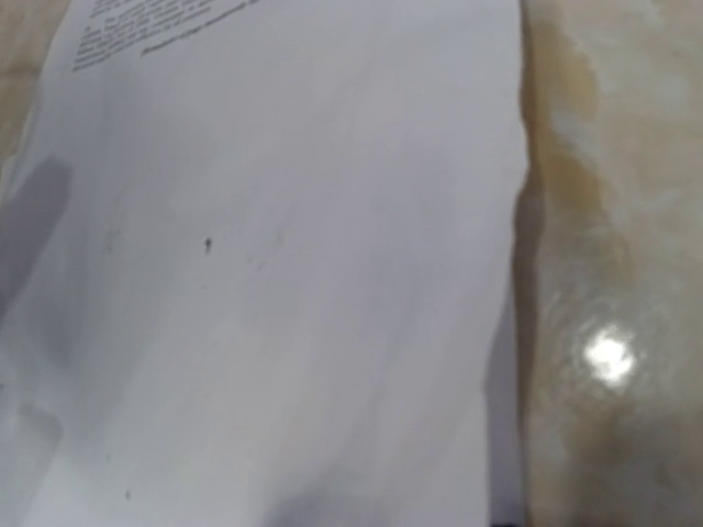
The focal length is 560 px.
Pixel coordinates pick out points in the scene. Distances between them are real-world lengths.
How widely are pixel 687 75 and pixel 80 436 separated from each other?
183 mm

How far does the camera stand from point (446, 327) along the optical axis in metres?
0.111

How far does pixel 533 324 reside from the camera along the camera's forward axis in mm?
104

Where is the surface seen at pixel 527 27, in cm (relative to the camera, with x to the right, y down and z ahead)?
(4.3, -5.6, 12.3)

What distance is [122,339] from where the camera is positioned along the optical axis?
15.7cm

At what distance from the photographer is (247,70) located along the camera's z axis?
16.5 centimetres

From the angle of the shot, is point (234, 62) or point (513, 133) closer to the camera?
point (513, 133)

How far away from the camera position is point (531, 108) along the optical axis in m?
0.117

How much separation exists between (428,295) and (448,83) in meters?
0.052

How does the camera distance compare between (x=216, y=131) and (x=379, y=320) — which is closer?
(x=379, y=320)

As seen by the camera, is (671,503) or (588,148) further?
(588,148)

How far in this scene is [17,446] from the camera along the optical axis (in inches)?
6.68

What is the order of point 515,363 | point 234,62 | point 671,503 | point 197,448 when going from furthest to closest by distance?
point 234,62, point 197,448, point 515,363, point 671,503

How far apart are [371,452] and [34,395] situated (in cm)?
12.7

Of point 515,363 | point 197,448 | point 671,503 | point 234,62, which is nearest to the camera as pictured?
point 671,503

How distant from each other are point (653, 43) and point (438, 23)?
5.3cm

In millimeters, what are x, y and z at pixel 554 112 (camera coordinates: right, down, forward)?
(45, -33, 114)

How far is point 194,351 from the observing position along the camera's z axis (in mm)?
141

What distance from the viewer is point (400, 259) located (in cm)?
12.1

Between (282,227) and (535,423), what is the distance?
0.076m

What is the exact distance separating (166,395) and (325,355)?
4.9 centimetres

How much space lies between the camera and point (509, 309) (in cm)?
10.7

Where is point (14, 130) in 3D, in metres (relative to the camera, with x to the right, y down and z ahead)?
(-0.155, -0.063, 0.236)
